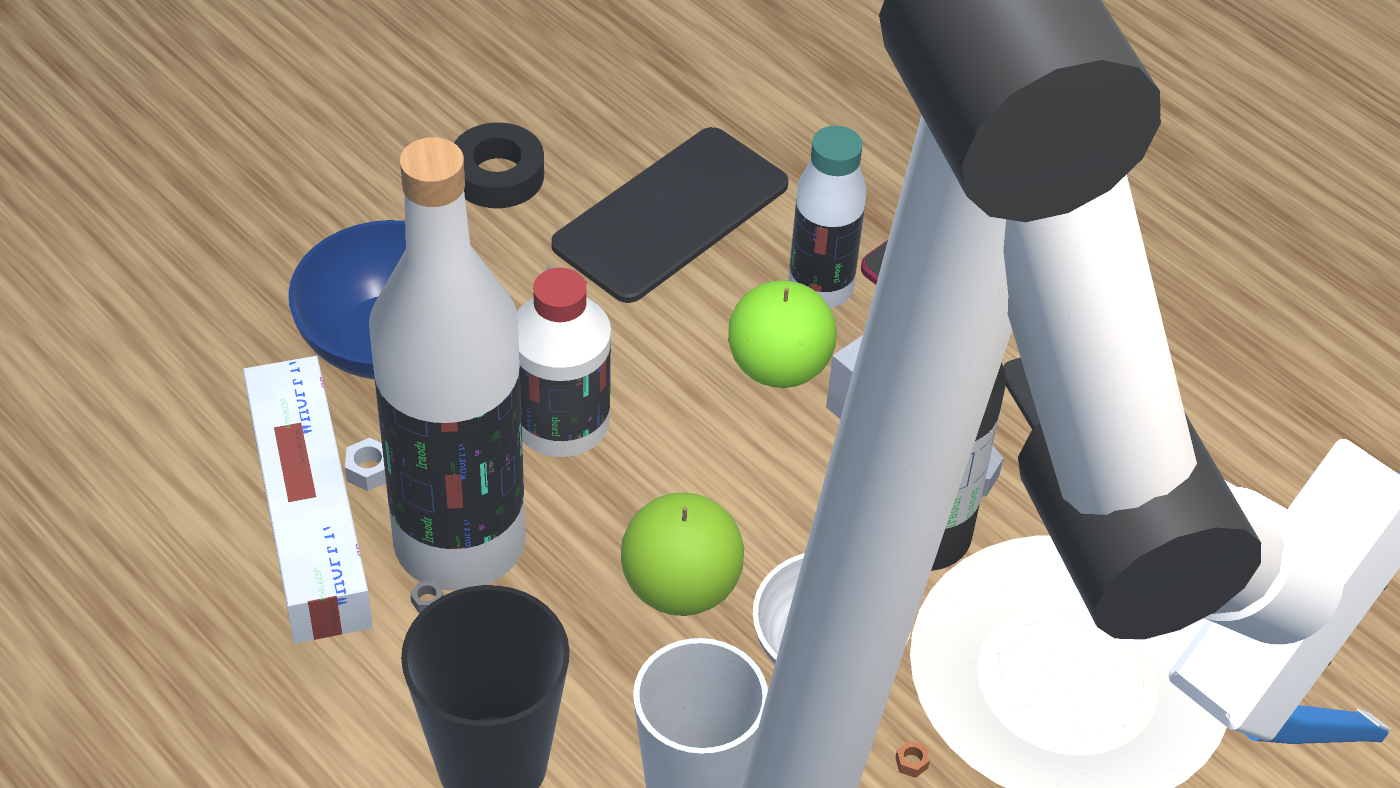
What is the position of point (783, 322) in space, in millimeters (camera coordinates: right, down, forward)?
(49, -42, 1342)

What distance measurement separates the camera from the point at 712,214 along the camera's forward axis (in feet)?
4.81

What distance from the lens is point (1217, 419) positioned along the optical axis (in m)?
1.38

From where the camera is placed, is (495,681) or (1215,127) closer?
(495,681)

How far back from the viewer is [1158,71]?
1.58 meters

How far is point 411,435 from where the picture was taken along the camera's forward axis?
117.9 cm

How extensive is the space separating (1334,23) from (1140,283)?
108.9 centimetres

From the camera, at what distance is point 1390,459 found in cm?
136.7

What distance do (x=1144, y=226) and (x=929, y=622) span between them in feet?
1.20

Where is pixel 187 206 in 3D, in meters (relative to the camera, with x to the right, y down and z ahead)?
(-0.331, -0.121, 1.465)

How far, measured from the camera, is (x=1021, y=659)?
126.0 cm

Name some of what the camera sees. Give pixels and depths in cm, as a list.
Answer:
- bottle [563, 366]: 128.2 cm

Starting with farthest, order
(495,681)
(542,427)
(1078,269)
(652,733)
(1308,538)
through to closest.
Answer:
(542,427), (495,681), (652,733), (1308,538), (1078,269)

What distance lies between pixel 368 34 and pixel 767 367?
1.396ft

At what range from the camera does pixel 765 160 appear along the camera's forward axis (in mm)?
1501

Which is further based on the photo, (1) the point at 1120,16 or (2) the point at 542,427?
(1) the point at 1120,16

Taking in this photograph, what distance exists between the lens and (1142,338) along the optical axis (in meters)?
0.63

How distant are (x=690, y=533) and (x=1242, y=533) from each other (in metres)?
0.60
